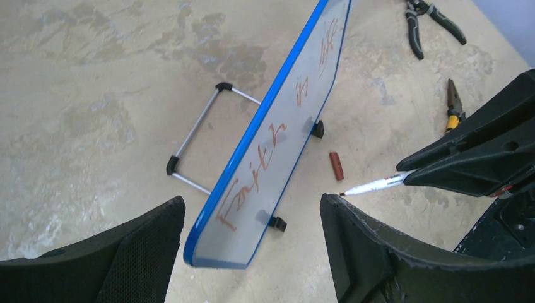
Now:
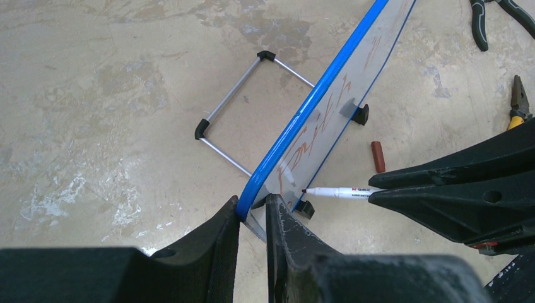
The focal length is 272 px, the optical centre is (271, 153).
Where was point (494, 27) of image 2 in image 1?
[428, 37]
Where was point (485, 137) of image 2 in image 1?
[428, 136]
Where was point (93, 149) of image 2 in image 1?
[66, 191]
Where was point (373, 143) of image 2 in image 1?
[331, 154]
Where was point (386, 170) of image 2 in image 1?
[344, 177]
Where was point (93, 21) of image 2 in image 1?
[52, 66]
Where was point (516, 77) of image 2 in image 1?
[449, 80]
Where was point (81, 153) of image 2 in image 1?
[55, 196]
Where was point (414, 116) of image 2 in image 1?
[365, 125]
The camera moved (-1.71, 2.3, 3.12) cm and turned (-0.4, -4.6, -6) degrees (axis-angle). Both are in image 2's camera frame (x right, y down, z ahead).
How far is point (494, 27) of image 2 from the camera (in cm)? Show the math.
Match in image 1: (428, 37)
Lens distortion: small
With the camera's turn undone = (428, 37) rotated by (0.4, 4.6, 6) degrees = (471, 48)
Parallax in x = 471 - 494 = -23 px
Pixels from centre = 471 - 271 = 200 px
Depth = (focal length * move right - pixels from centre * move ahead) / parallax = (272 * (-1.71) - 200 * 3.12) / (-23) = (-465.12 - 624) / (-23) = -1089.12 / (-23) = 47.4 cm
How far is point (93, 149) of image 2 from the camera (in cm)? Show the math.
Match in image 1: (66, 191)
Lens distortion: small
With the camera's turn undone = (66, 191) rotated by (0.4, 4.6, 6) degrees = (96, 168)
Parallax in y = 168 - 149 = 19 px
Pixels from centre = 168 - 153 = 15 px
Depth = (focal length * move down - pixels from centre * move ahead) / parallax = (272 * 2.3 - 15 * 3.12) / 19 = (625.6 - 46.8) / 19 = 578.8 / 19 = 30.5 cm
